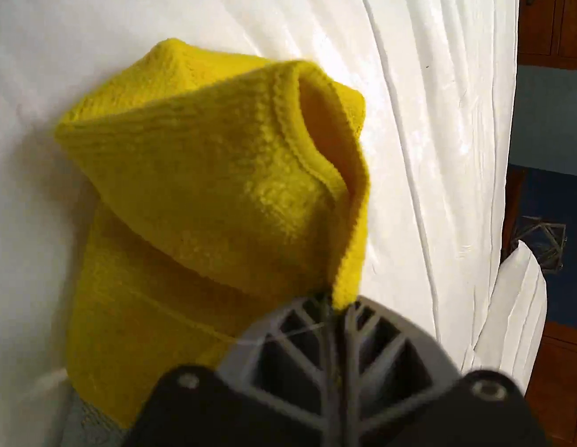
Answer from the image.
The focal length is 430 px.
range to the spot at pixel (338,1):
26.0 centimeters
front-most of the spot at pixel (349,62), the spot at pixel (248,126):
The spot at pixel (248,126)
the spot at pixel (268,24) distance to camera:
22.3 centimeters
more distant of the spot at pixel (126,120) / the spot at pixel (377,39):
The spot at pixel (377,39)
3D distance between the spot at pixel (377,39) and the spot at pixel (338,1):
5.4 centimeters
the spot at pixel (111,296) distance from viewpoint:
15.4 centimeters
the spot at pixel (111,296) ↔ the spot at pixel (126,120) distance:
6.4 centimeters
